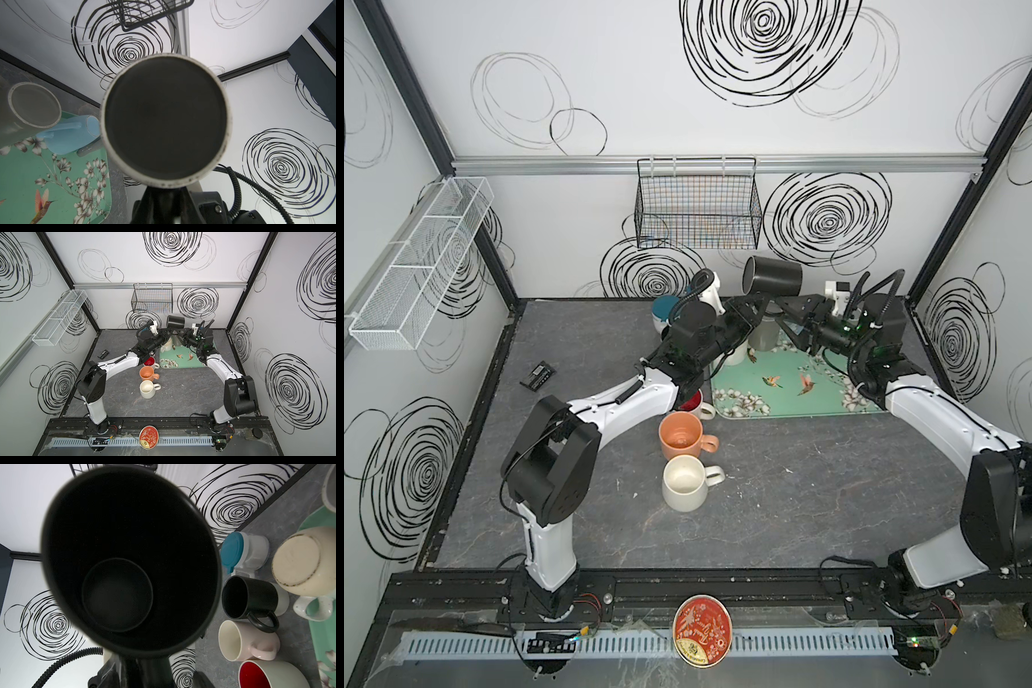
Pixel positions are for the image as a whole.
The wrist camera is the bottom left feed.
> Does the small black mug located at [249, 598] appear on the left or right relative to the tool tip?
Right.
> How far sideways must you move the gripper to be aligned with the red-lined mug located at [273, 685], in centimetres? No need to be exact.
19 centimetres to the right.
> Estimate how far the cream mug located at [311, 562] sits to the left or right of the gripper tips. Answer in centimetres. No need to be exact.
20 centimetres to the right.
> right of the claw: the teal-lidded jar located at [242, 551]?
Yes.
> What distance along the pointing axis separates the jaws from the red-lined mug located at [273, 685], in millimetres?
Around 93 millimetres.
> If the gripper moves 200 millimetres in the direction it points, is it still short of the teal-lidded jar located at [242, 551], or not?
Yes.
